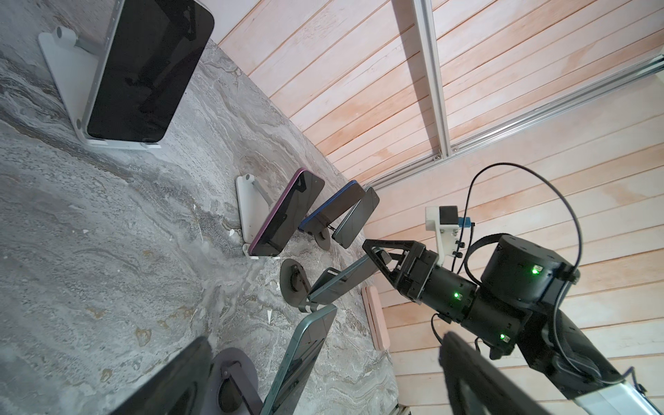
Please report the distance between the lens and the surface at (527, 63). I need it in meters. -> 0.63 m
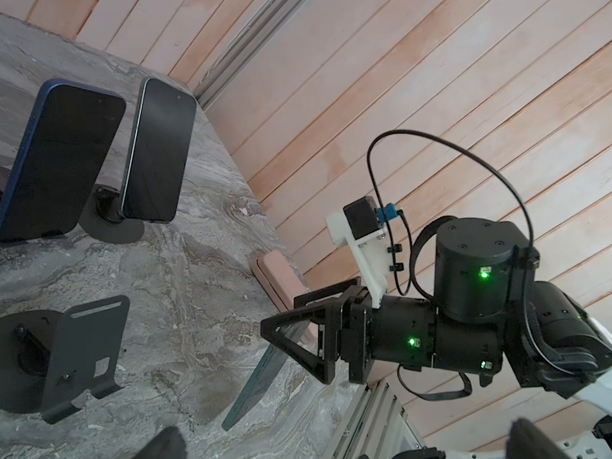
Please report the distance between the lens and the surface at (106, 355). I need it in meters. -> 0.32 m
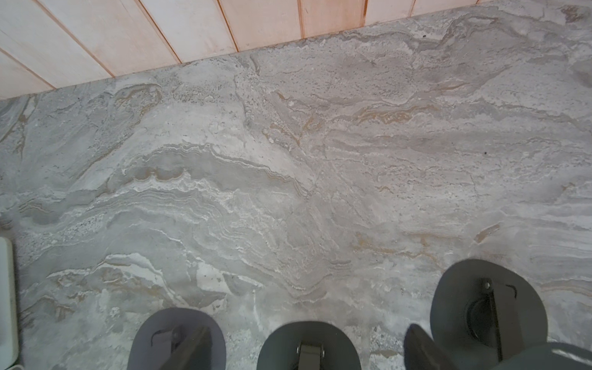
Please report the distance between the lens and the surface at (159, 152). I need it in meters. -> 0.26 m
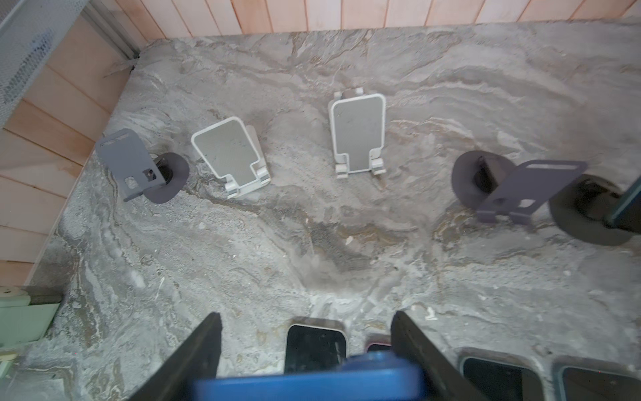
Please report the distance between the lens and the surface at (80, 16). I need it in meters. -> 0.45 m
